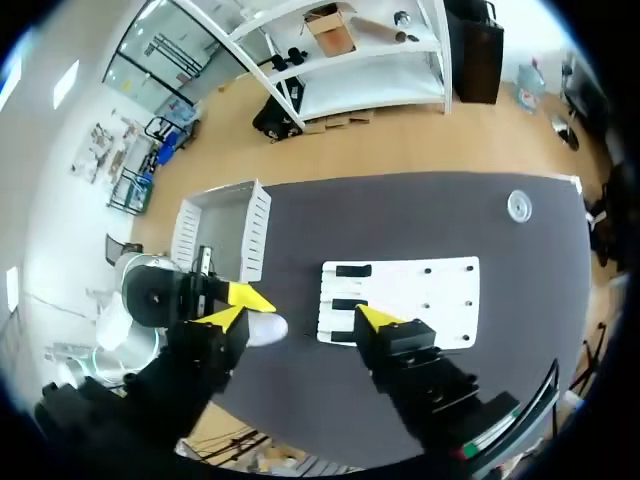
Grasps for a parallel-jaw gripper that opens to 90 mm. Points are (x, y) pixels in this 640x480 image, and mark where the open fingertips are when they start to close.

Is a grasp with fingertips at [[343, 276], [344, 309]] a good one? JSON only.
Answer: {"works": false, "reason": "finger_hits_object"}

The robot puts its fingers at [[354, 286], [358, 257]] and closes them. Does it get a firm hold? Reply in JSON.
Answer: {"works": true}

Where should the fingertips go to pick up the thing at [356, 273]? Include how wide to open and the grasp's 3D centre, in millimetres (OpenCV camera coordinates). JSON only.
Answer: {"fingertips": [[356, 261], [356, 283]], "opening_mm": 41, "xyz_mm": [89, 72, 375]}

